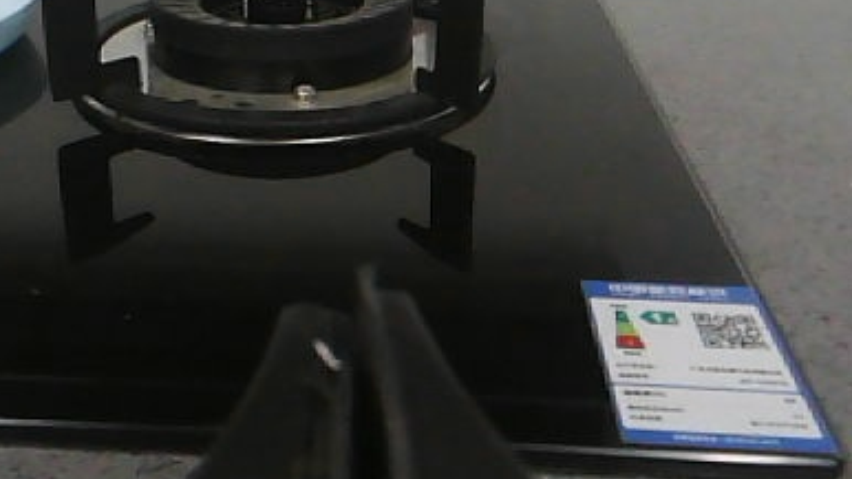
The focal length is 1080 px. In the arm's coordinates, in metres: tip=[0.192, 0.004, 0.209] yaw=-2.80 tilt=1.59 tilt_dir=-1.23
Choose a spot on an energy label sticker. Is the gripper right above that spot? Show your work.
Energy label sticker: at (709, 365)
Spot straight below the gripper: below the image
Offset right in the image ≈ 0.084 m
Offset up in the image ≈ 0.127 m
Image right, in the arm's axes = (cos(yaw), sin(yaw)) = (cos(-2.80), sin(-2.80)) = (-0.942, -0.335)
Image up, in the arm's axes = (-sin(yaw), cos(yaw)) = (0.335, -0.942)
Move = offset right × image right + offset up × image up = 0.084 × (-0.942, -0.335) + 0.127 × (0.335, -0.942) = (-0.037, -0.148) m
Goal = tip + move = (0.192, 0.004) + (-0.037, -0.148) = (0.155, -0.144) m
Length of the move = √((-0.037)² + (-0.148)²) = 0.153 m
Lined up (within 0.02 m)? 0.153 ≥ 0.02, so no
